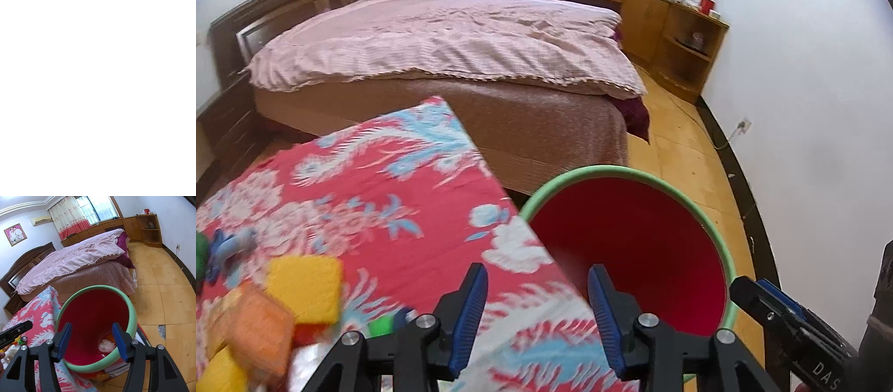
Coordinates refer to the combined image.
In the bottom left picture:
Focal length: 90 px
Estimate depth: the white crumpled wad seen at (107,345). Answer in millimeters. about 333 millimeters
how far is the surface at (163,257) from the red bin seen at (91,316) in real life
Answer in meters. about 1.671 meters
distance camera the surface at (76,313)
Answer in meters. about 0.330 meters
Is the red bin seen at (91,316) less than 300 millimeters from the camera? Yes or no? no
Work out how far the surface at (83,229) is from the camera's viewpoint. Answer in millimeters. about 2597 millimeters
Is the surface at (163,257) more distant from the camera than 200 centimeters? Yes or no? no
